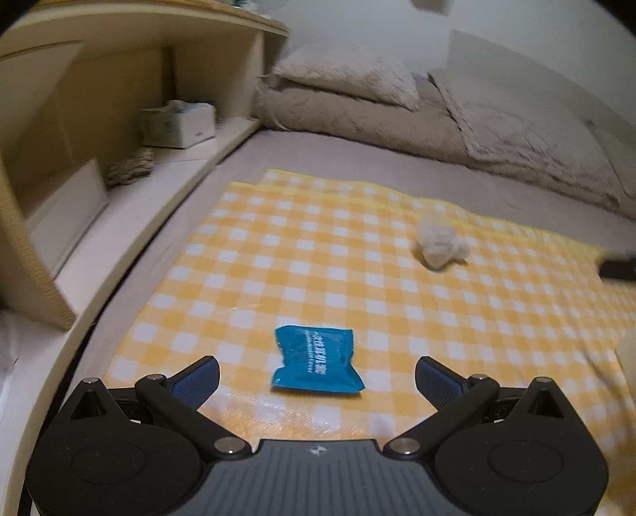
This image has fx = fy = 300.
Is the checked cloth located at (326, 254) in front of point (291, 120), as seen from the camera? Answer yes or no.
Yes
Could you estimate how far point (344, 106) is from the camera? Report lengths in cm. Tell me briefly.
The depth of point (344, 106) is 60.5 cm.
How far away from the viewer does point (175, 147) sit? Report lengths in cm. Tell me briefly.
Point (175, 147) has a depth from the camera of 47.8 cm.
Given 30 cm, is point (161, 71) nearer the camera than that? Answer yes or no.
No
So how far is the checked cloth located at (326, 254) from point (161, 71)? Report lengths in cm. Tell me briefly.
Measured point to point, the checked cloth located at (326, 254) and point (161, 71) are 67.8 cm apart.
